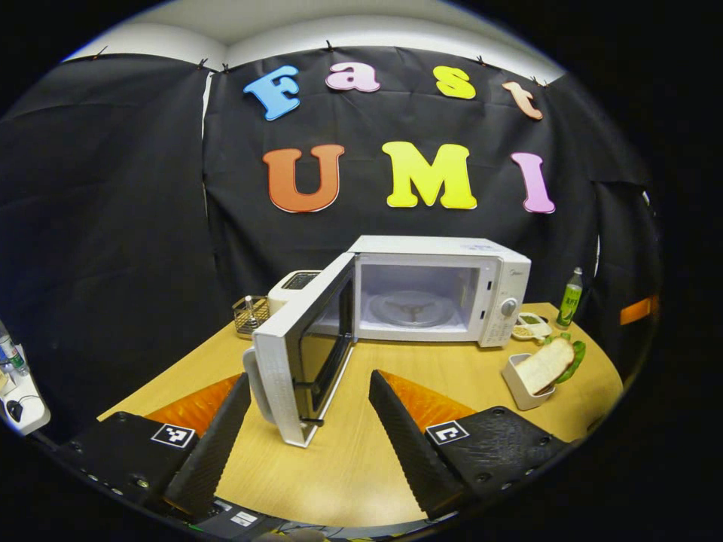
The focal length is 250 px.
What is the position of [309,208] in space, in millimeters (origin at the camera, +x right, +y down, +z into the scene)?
(-176, -251, 809)

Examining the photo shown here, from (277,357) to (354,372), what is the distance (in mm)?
296

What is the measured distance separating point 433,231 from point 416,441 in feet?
2.729

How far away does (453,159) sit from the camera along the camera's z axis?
0.765m

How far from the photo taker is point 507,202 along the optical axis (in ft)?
2.533

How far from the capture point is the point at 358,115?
728 mm

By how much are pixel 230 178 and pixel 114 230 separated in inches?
19.27

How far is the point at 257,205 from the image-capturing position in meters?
0.789

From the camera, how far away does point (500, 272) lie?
0.429m

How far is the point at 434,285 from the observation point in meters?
0.667

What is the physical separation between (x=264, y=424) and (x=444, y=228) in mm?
834

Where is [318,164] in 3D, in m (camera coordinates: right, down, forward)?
(-0.138, -0.433, 0.773)

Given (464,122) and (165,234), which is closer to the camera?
(165,234)

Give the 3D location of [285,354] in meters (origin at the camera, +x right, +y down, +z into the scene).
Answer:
(-0.063, 0.082, 0.187)

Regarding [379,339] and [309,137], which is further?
[309,137]

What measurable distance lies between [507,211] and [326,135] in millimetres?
744

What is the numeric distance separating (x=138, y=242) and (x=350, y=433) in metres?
0.849

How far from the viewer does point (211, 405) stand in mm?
85

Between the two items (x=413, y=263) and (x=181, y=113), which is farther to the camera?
(x=181, y=113)

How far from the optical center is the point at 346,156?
30.38 inches

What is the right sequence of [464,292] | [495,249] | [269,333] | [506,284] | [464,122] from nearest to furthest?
[269,333], [506,284], [495,249], [464,292], [464,122]

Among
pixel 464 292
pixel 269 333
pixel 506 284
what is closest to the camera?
pixel 269 333

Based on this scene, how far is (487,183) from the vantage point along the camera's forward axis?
776 mm
